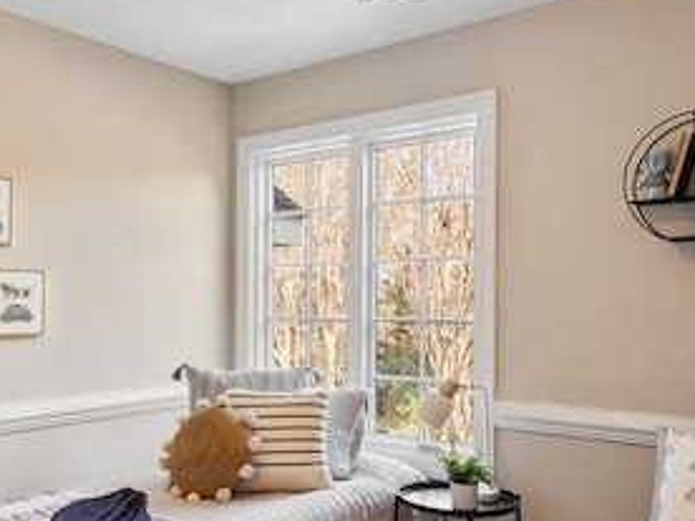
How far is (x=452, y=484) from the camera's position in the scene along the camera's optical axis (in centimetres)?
287

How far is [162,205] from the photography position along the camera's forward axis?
3.71m

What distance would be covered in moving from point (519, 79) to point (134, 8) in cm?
163

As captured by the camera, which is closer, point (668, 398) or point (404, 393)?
point (668, 398)

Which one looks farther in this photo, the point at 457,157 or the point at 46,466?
the point at 457,157

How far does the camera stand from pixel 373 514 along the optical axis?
9.61ft

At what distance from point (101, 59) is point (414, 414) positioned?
7.33ft

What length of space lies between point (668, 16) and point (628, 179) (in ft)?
1.98

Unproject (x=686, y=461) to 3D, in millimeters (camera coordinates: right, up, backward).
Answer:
(989, -609, -2383)

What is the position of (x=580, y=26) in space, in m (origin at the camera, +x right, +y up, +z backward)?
(0.89, 0.92, -3.18)

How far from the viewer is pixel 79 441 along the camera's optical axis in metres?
3.15

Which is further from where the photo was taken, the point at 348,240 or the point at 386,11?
the point at 348,240

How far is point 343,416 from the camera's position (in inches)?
127

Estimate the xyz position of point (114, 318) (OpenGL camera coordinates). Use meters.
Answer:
(-1.12, -0.28, -3.40)

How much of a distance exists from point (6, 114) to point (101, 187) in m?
0.57

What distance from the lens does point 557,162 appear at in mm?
3210

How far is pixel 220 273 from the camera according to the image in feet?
13.3

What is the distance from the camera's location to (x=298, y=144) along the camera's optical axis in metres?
3.94

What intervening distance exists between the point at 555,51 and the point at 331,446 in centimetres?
185

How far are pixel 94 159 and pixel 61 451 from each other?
1340 millimetres

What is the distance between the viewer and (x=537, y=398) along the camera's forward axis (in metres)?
3.19
